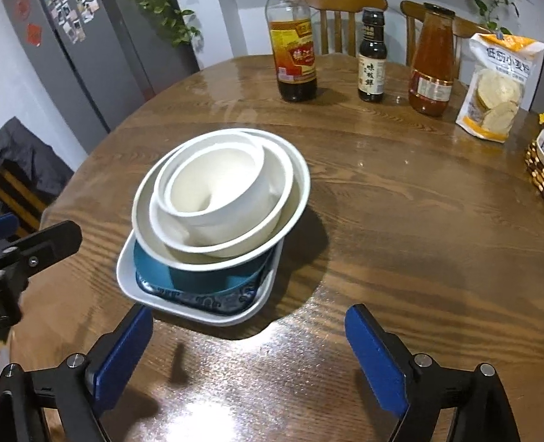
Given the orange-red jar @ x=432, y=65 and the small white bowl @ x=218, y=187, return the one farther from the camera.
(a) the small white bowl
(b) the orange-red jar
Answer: b
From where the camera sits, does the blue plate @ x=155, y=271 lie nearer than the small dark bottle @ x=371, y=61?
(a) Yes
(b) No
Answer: a
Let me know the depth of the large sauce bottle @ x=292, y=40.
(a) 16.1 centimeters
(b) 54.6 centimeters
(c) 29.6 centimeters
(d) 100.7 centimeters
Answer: c
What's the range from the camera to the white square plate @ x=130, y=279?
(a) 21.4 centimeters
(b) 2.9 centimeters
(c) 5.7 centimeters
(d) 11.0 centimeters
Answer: a
